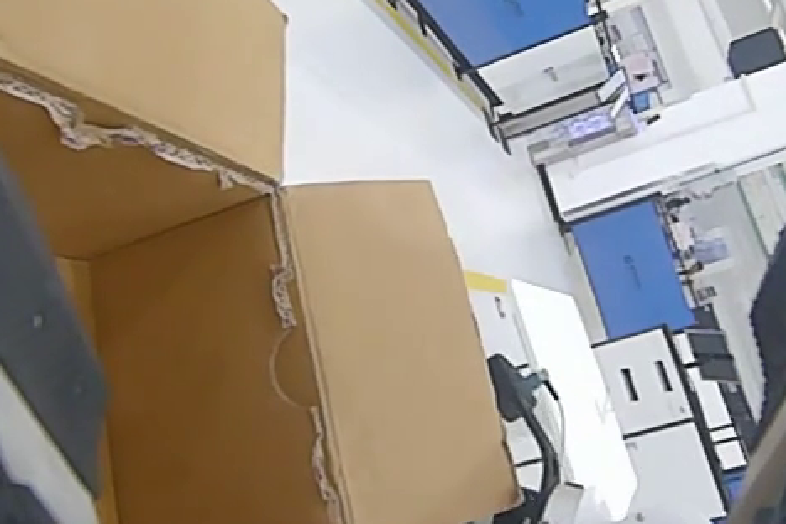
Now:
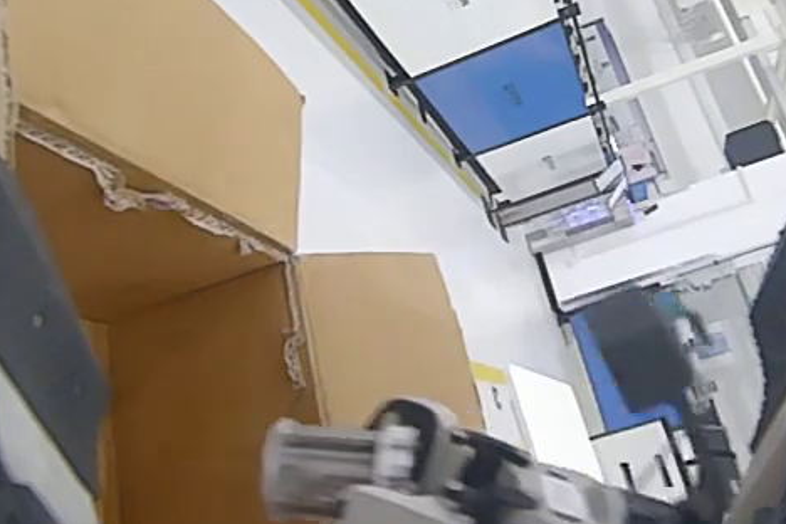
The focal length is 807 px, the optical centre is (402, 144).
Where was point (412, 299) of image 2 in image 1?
[406, 230]
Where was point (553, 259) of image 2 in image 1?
[555, 170]
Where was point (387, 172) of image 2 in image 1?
[386, 87]
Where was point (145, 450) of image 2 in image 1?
[131, 392]
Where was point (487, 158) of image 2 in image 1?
[489, 71]
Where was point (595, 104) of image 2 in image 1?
[597, 14]
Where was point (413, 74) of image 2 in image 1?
out of view
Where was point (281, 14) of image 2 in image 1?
out of view
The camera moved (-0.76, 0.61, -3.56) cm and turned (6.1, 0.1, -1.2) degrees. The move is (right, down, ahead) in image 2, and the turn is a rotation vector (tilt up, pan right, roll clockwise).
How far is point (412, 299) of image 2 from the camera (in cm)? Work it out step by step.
In image 1: (406, 230)
Lens distortion: small
With the camera's turn undone = (406, 230) rotated by (-6.1, -0.1, 1.2) degrees = (402, 318)
Shift in y = 318 - 299 = 19 px
Pixels from centre = 318 - 144 = 174 px
Depth = (focal length · move down - pixels from centre · move ahead) / shift = (807 · 0.61 - 174 · (-3.56)) / 19 = (492.27 - (-619.44)) / 19 = 1111.71 / 19 = 58.5 cm
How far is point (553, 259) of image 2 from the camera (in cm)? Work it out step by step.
In image 1: (555, 170)
Lens distortion: small
With the camera's turn undone = (555, 170) rotated by (-6.1, -0.1, 1.2) degrees = (553, 260)
Shift in y = 260 - 259 = 1 px, too small to triangulate
Depth ≈ 626.6 cm
